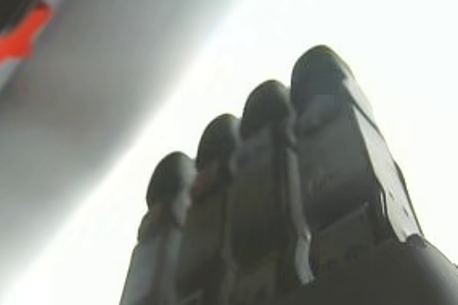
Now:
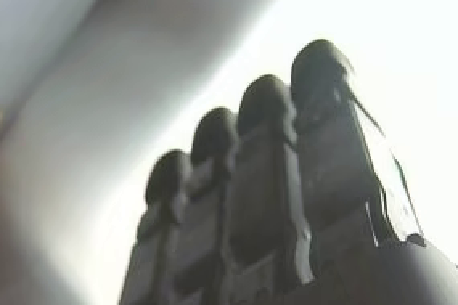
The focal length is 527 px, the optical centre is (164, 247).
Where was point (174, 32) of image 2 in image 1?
[69, 133]
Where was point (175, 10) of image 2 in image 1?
[69, 113]
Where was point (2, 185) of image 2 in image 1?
out of view
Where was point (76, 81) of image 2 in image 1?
out of view
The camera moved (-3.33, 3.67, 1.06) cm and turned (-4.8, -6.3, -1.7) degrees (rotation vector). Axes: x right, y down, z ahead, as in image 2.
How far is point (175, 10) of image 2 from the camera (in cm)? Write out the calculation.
In image 1: (69, 113)
Lens distortion: small
With the camera's turn undone = (69, 113) rotated by (4.8, 6.3, 1.7) degrees = (131, 65)
Shift in y = 65 - 10 = 55 px
Pixels from centre = 65 - 247 = -182 px
Depth = (focal length * move down - pixels from centre * move ahead) / shift = (527 * 3.67 - (-182) * 1.06) / 55 = (1934.09 - (-192.92)) / 55 = 2127.01 / 55 = 38.7 cm
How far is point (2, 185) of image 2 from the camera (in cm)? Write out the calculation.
In image 1: out of view, so can't triangulate
Depth by eye ≈ 50.8 cm
